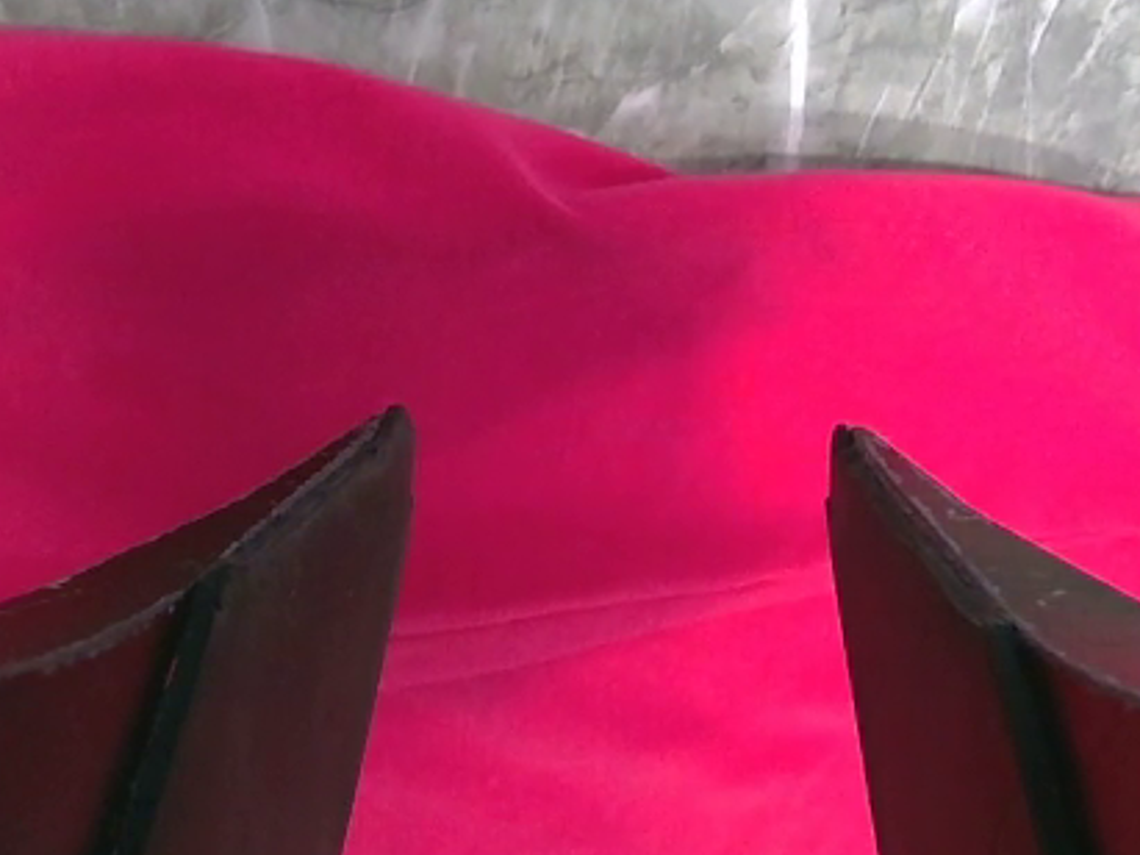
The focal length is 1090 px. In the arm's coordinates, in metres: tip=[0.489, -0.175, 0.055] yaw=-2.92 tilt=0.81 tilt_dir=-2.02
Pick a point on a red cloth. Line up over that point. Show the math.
Red cloth: pixel (95, 278)
Spot straight below the gripper: (515, 376)
Gap right in the picture: about -0.058 m
Gap up in the picture: about 0.023 m
Picture right, in the arm's axes = (cos(yaw), sin(yaw)) = (cos(-2.92), sin(-2.92)) = (-0.976, -0.220)
Picture up, in the arm's axes = (-sin(yaw), cos(yaw)) = (0.220, -0.976)
Move = gap right * picture right + gap up * picture up = -0.058 * (-0.976, -0.220) + 0.023 * (0.220, -0.976) = (0.062, -0.010) m
Target = tip + move = (0.489, -0.175) + (0.062, -0.010) = (0.551, -0.185) m
Distance to move = sqrt(0.062^2 + (-0.010)^2) = 0.063 m
Lined up to begin with (within 0.02 m)? 0.063 >= 0.02, so no
